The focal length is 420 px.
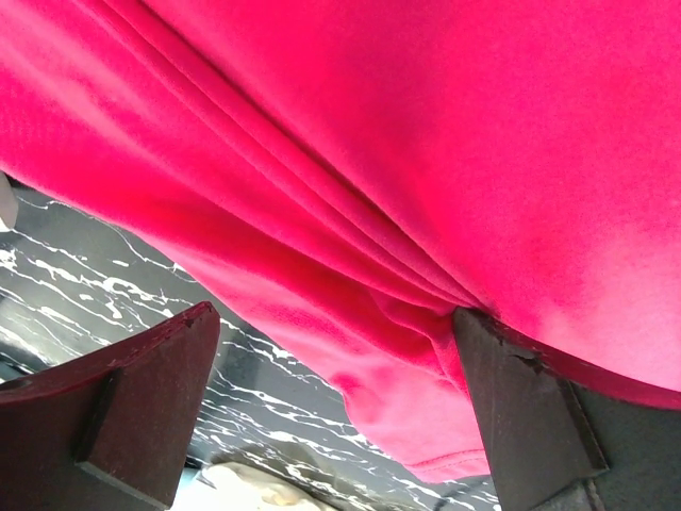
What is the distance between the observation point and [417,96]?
0.327 feet

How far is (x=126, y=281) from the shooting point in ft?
0.743

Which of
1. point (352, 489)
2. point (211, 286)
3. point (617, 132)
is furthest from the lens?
point (352, 489)

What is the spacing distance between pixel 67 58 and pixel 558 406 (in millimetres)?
148

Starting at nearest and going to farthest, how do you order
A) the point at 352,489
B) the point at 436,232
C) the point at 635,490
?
the point at 635,490 → the point at 436,232 → the point at 352,489

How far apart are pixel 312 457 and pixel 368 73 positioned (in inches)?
12.04

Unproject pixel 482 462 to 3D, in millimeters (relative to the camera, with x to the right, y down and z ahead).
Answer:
(70, 102, 206)

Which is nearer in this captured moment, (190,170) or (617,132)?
(617,132)

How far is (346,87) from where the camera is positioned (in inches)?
4.00

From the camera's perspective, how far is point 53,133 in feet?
0.431

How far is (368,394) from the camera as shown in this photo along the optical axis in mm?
192

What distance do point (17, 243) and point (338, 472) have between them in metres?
0.275

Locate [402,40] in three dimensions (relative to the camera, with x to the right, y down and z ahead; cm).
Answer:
(1.3, -4.9, 9.2)

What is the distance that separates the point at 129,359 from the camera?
0.090m

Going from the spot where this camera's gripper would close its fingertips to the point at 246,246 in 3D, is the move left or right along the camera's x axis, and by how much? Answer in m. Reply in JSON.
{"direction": "left", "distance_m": 0.031}

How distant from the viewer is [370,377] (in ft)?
0.585

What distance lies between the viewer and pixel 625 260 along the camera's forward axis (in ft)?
0.373

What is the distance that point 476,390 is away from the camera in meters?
0.127

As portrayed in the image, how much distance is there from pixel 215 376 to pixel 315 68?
0.750 feet

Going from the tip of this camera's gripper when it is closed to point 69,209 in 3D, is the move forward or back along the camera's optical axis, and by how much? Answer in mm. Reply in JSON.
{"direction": "forward", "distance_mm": 45}

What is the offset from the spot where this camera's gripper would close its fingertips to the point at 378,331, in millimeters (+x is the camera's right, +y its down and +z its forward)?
(15, 7, 2)

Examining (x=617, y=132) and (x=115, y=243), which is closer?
(x=617, y=132)

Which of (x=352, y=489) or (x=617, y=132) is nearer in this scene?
(x=617, y=132)

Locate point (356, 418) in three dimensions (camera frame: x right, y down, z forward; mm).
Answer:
(8, 80, 208)

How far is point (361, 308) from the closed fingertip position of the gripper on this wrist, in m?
0.009

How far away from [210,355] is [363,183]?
78 mm

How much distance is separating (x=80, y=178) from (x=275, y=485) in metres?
0.348
